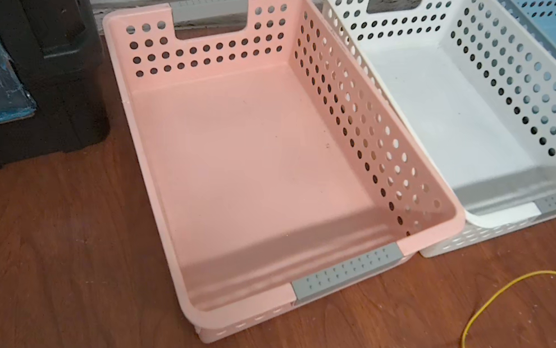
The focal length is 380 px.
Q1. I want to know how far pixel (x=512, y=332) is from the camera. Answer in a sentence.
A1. It's 12.5 inches away.

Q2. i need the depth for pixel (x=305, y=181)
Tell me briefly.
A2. Around 14.7 inches.

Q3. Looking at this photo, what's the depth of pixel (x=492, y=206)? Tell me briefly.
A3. Depth: 15.2 inches.

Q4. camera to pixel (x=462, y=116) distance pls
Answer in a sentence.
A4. The depth is 17.8 inches.

